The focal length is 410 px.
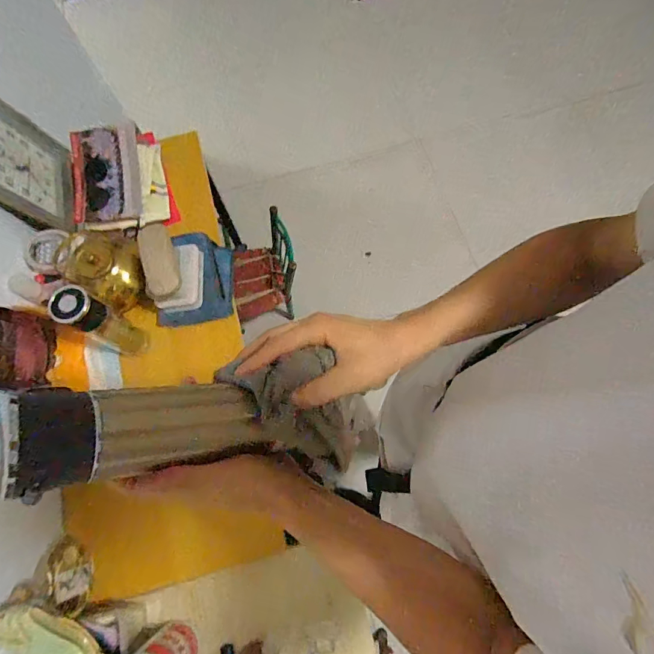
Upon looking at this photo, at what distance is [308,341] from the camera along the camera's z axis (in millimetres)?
368

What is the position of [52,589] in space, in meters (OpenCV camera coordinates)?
(-0.446, 0.427, 0.667)

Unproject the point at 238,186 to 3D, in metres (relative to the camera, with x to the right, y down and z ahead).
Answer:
(-0.322, -0.510, 1.486)

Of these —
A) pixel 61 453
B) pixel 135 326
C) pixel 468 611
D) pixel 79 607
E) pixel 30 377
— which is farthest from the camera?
pixel 135 326

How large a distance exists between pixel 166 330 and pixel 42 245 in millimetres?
339

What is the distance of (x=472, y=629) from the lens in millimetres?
336

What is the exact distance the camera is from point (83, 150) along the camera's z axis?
96.7 centimetres

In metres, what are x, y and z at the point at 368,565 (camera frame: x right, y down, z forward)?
(0.038, 0.215, 0.370)

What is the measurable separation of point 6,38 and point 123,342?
0.729m

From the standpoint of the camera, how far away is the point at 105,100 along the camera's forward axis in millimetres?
1092

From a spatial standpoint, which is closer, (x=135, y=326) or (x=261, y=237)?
(x=135, y=326)

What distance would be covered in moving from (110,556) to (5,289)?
1.849 feet

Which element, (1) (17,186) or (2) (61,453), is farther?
(1) (17,186)

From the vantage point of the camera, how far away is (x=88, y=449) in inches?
10.82

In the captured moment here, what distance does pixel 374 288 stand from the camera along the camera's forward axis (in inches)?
59.24

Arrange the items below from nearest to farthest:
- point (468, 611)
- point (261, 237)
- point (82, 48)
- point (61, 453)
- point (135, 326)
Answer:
point (61, 453) → point (468, 611) → point (135, 326) → point (82, 48) → point (261, 237)

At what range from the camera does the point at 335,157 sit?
143.8cm

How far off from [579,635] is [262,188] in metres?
1.498

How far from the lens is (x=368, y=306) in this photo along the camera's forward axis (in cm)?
155.5

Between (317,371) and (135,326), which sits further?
(135,326)

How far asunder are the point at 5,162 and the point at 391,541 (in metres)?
1.071

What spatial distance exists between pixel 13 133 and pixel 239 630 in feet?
3.803

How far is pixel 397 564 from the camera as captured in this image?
1.222 feet
